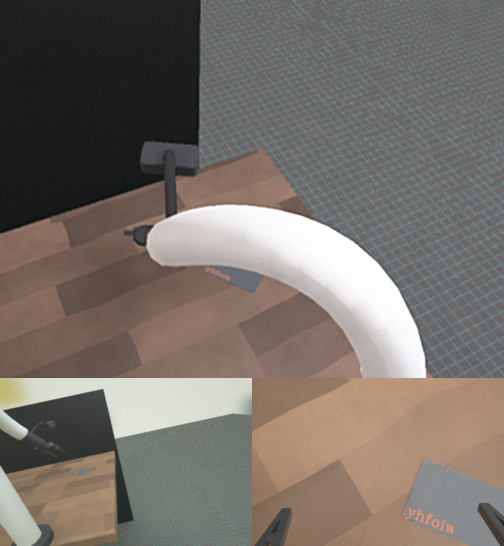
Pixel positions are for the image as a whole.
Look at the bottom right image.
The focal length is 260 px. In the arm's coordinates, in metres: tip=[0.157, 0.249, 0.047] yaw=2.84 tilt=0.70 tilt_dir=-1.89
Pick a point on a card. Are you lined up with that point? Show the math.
Card: at (452, 504)
Spot straight below the gripper: (372, 509)
Offset right in the picture: about 0.068 m
Offset up in the picture: about 0.003 m
Picture right, in the arm's axes = (cos(yaw), sin(yaw)) = (cos(2.84), sin(2.84)) = (-0.955, 0.297)
Picture up, in the arm's axes = (-sin(yaw), cos(yaw)) = (-0.297, -0.955)
Move = offset right * picture right + offset up * picture up = 0.068 * (-0.955, 0.297) + 0.003 * (-0.297, -0.955) = (-0.066, 0.017) m
Goal = tip + move = (0.157, 0.249) + (-0.066, 0.017) = (0.091, 0.266) m
Length of the move = sqrt((-0.066)^2 + 0.017^2) = 0.068 m
Lined up (within 0.02 m)? 0.068 >= 0.02, so no
